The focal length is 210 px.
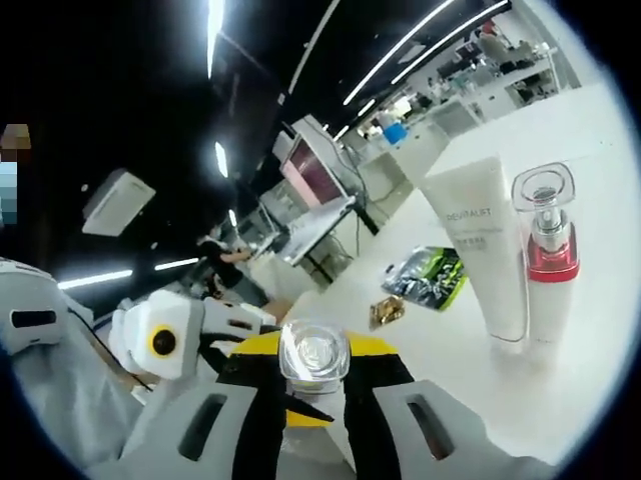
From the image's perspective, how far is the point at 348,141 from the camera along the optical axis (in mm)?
5016

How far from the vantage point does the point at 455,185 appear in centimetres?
9.5

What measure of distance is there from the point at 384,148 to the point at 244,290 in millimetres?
2722

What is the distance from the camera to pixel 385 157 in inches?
129.63

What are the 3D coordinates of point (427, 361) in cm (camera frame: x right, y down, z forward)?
(12.9, 14.0, 19.5)

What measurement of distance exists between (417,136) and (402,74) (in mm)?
3494

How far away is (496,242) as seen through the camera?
88 mm

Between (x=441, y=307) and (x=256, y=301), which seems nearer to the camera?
(x=441, y=307)

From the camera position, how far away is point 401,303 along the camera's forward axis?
0.314 metres

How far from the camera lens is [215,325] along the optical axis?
161 millimetres

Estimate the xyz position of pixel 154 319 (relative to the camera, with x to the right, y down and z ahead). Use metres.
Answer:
(-0.119, 0.057, 0.115)

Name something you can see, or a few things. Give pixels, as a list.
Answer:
- white table (601, 330)

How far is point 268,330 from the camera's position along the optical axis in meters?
0.153

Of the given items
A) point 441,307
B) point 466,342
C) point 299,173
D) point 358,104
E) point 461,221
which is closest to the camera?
point 461,221

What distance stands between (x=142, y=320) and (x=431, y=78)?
5760 millimetres

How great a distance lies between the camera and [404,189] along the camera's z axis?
126.79 inches

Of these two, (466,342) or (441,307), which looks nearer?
(466,342)

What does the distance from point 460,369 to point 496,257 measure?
0.144 metres
